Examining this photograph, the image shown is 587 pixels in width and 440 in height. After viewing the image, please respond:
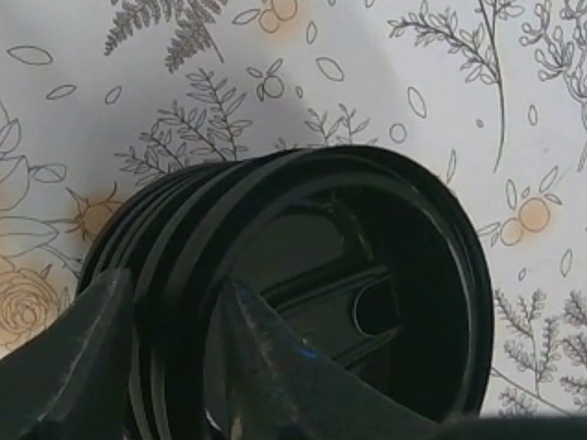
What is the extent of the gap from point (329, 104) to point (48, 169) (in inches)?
3.51

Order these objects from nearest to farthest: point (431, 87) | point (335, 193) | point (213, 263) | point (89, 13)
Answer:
1. point (213, 263)
2. point (335, 193)
3. point (89, 13)
4. point (431, 87)

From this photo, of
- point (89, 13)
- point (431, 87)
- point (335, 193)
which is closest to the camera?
point (335, 193)

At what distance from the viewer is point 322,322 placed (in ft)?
0.591

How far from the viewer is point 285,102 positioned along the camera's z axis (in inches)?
8.90

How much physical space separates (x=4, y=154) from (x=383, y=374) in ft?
0.400

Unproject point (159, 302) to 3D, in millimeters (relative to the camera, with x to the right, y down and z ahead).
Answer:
(-28, 17, 148)

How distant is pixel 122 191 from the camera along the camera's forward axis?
0.708ft

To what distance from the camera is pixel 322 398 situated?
0.086m

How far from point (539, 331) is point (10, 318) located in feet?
0.621

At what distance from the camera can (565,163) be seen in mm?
266

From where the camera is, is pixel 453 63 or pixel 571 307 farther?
pixel 571 307

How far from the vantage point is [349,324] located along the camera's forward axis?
0.185 meters

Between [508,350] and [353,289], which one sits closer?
[353,289]

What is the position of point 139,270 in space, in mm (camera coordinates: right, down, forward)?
(-35, 11, 160)

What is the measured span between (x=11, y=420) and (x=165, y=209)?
0.307 feet

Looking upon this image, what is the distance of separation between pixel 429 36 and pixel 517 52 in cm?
3.3

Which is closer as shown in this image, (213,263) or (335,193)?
(213,263)

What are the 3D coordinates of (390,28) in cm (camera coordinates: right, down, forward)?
(2.9, -5.9, 23.1)

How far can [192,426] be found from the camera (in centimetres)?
14.6

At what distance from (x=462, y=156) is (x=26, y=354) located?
185 millimetres

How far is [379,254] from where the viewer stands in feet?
0.628

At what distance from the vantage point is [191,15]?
0.686 feet
